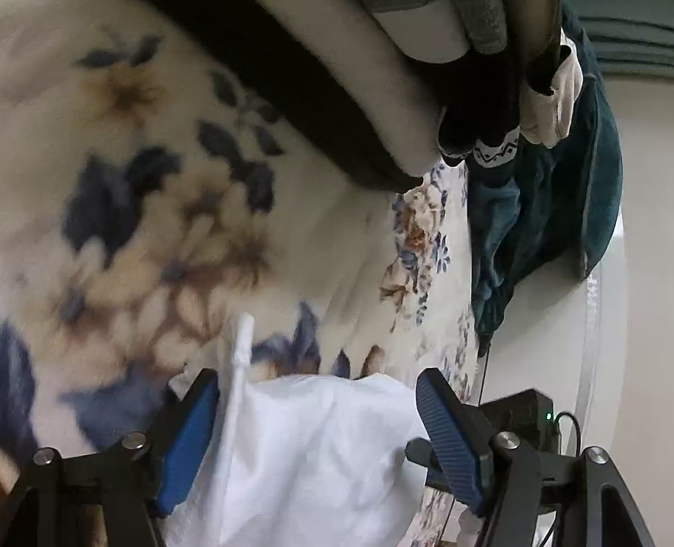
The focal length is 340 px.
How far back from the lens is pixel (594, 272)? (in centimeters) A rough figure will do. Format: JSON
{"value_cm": 82}

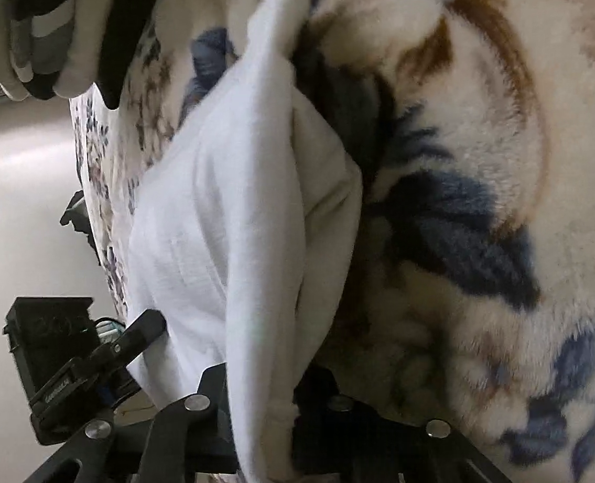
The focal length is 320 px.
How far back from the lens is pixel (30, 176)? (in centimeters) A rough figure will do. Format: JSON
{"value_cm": 148}

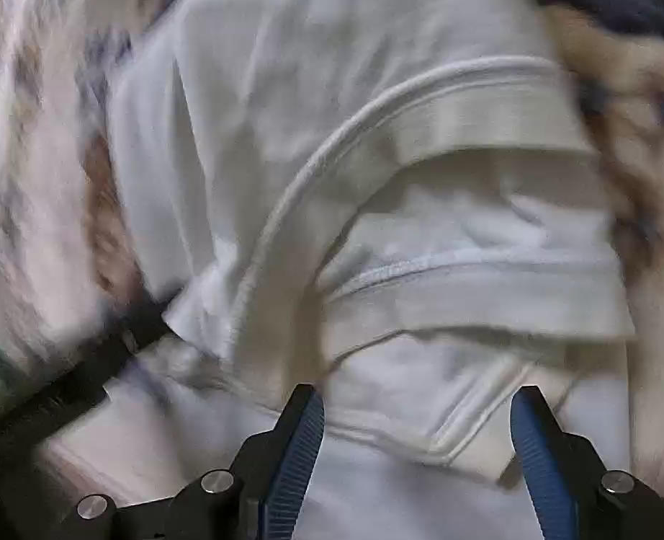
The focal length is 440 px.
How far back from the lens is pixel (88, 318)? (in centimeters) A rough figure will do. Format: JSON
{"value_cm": 36}

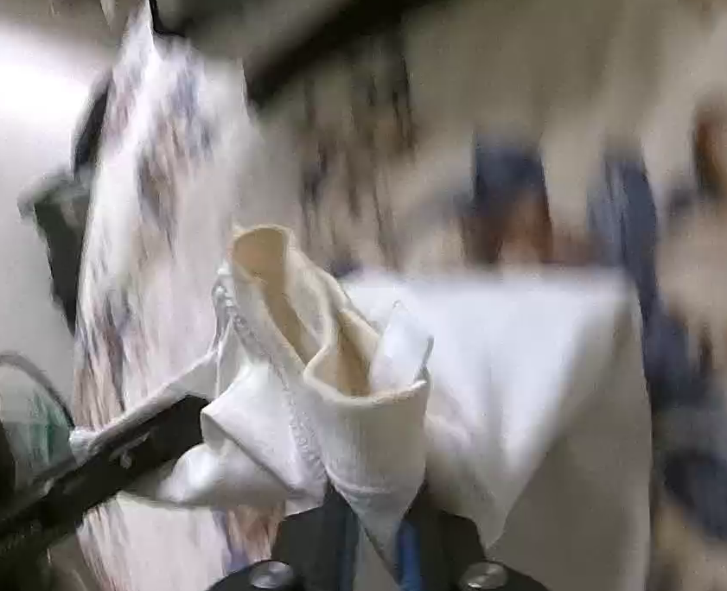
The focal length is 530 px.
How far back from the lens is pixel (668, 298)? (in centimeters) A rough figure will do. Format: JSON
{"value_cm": 19}

